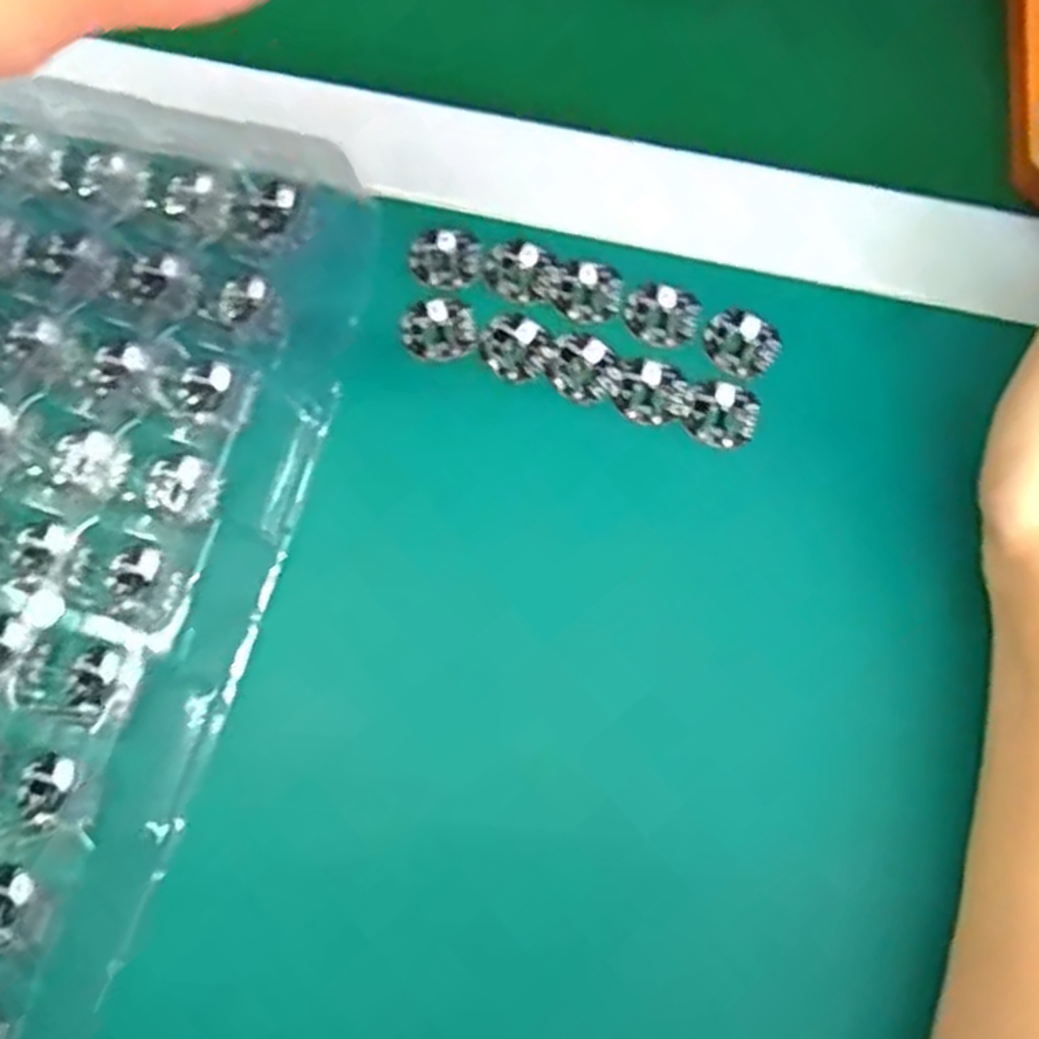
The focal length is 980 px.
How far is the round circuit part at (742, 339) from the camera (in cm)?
31.9
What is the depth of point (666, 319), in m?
0.320
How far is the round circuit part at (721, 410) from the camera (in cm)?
31.2
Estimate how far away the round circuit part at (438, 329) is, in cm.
32.3
